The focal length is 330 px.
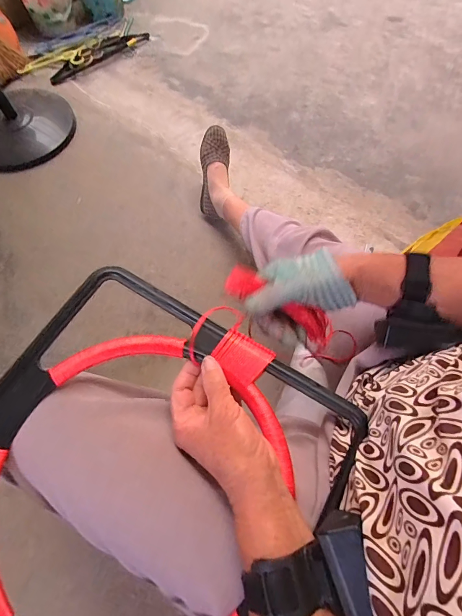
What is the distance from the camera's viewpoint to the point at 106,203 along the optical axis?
1.031 meters

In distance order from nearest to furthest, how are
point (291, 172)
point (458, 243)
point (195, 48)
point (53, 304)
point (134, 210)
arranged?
1. point (458, 243)
2. point (53, 304)
3. point (134, 210)
4. point (291, 172)
5. point (195, 48)

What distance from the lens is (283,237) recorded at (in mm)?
651

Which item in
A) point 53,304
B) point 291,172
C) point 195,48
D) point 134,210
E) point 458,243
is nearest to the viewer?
point 458,243

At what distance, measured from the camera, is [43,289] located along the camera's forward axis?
912mm

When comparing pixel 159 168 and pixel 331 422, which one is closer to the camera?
pixel 331 422

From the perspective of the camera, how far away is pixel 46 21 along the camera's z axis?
1.307 metres

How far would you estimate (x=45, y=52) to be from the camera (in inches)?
50.15

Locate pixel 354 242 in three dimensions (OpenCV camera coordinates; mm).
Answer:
(366, -198, 992)

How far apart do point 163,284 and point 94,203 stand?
0.390m

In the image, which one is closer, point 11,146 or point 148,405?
point 148,405

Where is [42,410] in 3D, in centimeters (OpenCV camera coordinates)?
(-17.3, 9.3, 30.8)

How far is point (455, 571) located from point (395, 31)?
5.815 ft

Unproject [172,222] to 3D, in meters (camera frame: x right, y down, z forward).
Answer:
(-0.178, -0.261, 0.995)

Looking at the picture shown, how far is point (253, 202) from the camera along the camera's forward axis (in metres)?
1.051

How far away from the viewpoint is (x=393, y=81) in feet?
4.054

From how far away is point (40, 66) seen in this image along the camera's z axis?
4.160 feet

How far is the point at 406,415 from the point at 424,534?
0.090 meters

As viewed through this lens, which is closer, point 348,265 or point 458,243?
point 348,265

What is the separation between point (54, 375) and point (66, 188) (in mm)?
914

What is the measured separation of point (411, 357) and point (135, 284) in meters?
0.316

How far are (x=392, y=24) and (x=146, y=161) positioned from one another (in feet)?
3.843

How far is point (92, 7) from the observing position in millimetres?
1408
